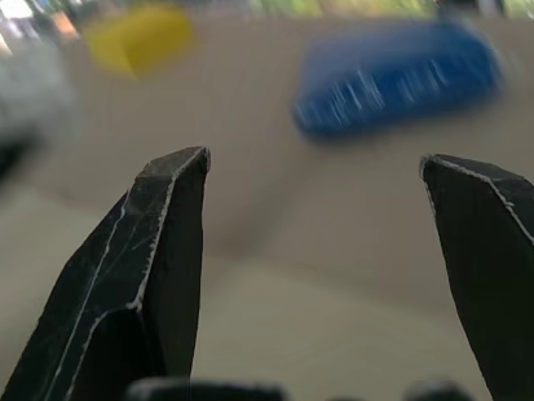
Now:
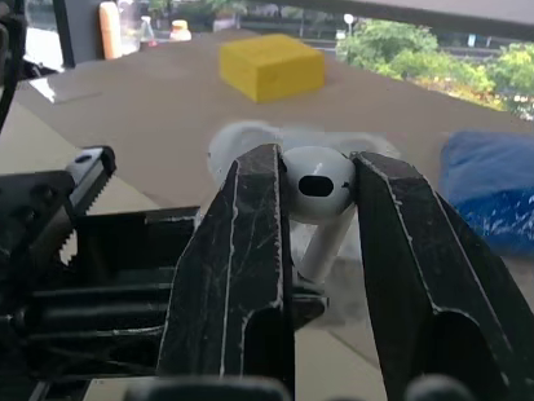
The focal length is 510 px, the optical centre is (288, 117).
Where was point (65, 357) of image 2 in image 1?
moved
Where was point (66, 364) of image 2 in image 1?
moved
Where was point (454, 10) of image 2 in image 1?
out of view
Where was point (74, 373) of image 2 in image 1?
moved
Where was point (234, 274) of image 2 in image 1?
on the gripper
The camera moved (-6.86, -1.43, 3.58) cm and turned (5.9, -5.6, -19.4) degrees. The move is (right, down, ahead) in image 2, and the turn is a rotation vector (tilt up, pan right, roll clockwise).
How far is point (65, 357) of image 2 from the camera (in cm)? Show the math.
Match in image 1: it moved, so can't triangulate
Estimated depth ≈ 12.6 cm
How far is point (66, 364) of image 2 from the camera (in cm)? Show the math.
Match in image 1: it moved, so can't triangulate
Estimated depth ≈ 12.7 cm
